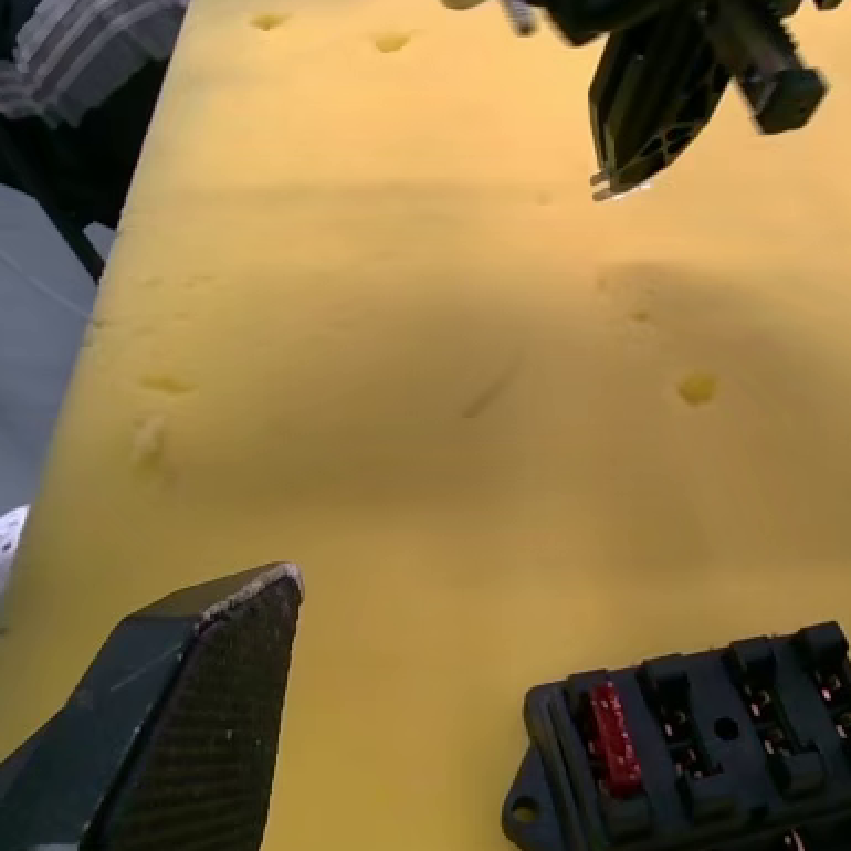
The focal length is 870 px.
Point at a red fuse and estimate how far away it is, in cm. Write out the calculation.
Position in the image: (613, 739)
Endpoints: (597, 686), (628, 795)
Apparent size = √((628 − 597)² + (795 − 686)²) = 113 px
Real size ≈ 2.0 cm
Distance = focal length × real size ÷ apparent size = 870 × 2.0 ÷ 113 = 15.4 cm
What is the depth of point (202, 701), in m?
0.073
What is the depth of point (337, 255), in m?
0.282
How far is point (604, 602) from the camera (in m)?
0.202
